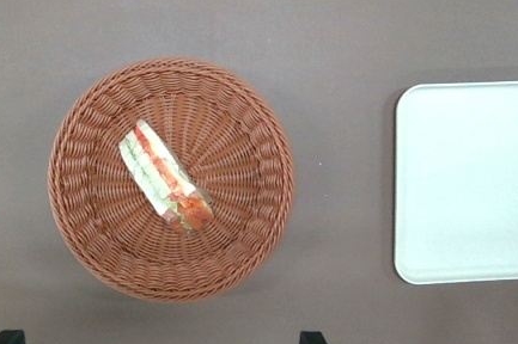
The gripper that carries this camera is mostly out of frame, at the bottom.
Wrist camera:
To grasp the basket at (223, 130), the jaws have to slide right.
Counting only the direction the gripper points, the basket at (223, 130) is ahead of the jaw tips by 0.441 meters.
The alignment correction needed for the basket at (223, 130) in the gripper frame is 0.043 meters to the right and 0.056 meters up.
